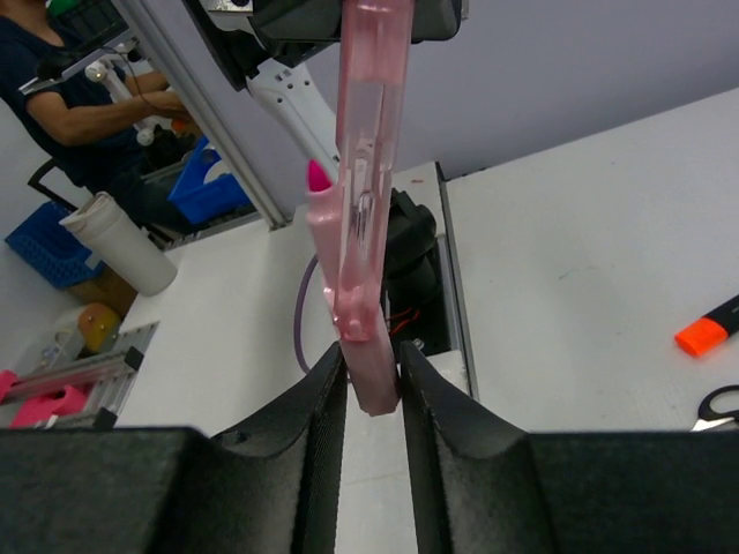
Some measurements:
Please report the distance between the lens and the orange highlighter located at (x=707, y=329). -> 0.401 meters
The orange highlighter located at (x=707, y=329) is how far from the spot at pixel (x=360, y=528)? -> 0.359 meters
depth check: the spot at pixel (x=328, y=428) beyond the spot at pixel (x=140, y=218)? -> Nope
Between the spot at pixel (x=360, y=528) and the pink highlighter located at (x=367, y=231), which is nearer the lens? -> The pink highlighter located at (x=367, y=231)
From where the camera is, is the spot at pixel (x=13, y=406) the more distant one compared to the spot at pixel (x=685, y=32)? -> Yep
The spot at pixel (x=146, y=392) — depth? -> 0.659 meters
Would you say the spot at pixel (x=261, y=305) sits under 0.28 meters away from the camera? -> Nope
